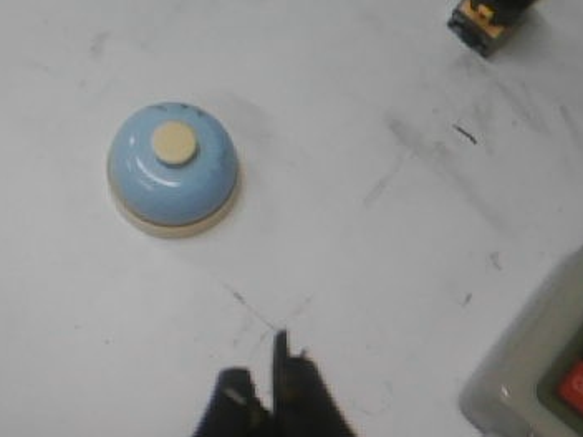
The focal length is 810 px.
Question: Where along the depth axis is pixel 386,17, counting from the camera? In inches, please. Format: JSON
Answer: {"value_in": 16.8}

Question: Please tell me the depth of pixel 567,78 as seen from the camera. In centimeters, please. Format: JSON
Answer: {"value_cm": 43.0}

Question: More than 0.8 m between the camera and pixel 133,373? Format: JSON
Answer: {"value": false}

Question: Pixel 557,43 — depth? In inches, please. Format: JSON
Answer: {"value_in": 17.1}

